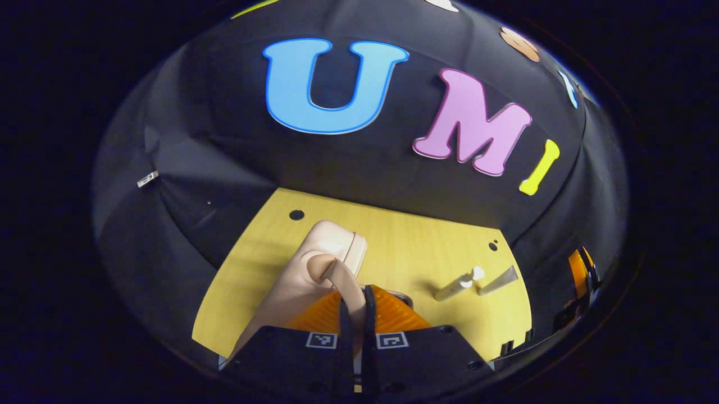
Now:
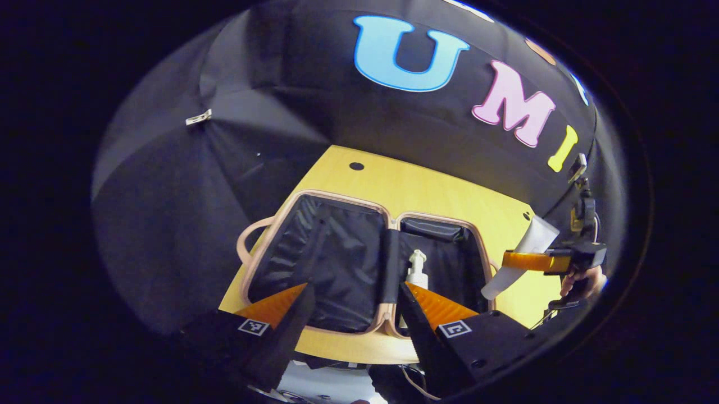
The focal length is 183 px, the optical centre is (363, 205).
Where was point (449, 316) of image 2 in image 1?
on the gripper
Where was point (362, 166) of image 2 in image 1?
[302, 214]
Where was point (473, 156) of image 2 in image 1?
[424, 193]
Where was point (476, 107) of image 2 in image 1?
[418, 141]
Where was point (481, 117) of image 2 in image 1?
[426, 152]
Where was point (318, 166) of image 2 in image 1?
[261, 215]
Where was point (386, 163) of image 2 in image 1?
[329, 207]
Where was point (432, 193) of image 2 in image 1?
[374, 240]
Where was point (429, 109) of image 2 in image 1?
[361, 149]
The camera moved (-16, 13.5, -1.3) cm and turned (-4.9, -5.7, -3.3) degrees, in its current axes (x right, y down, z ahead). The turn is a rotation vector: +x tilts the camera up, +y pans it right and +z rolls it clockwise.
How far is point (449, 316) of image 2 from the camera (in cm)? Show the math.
In image 1: it moves with the camera, so can't triangulate
Estimated depth ≈ 7.8 cm
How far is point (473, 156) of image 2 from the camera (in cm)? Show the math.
In image 1: (424, 193)
Lens distortion: too large to triangulate
Estimated depth ≈ 60.4 cm
